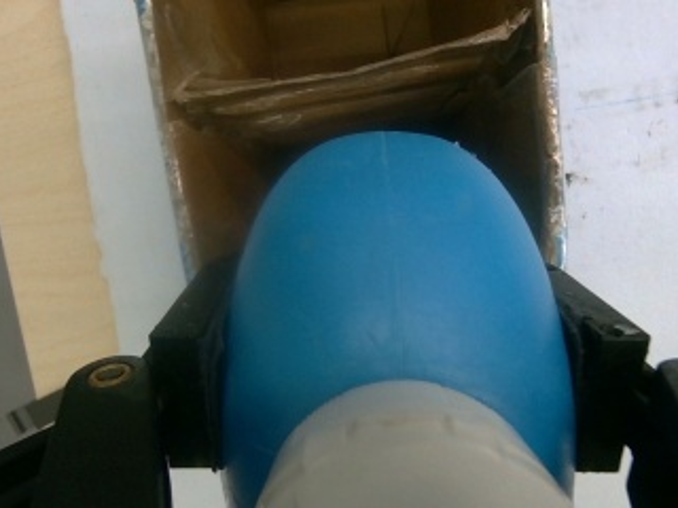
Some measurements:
Q: Is the spot at pixel (585,371) further away from the camera than the spot at pixel (191,138)?
A: no
Q: Is the spot at pixel (479,77) further away from the camera than the spot at pixel (486,384)?
A: yes
Q: Is the spot at pixel (657,246) further away from the camera than the spot at pixel (263,386)?
A: yes
Q: Please compute the straight-line distance between the spot at pixel (657,246) and the spot at pixel (585,371). Tell me briefly.
A: approx 25.8 centimeters
Q: How far does the spot at pixel (191,138) sit from the spot at pixel (613,155)? Answer in a sentence.
A: The distance is about 25.3 centimeters.
Q: Say the depth of the spot at pixel (613,155). Answer in a sentence.
A: The spot at pixel (613,155) sits about 27.8 centimeters away.
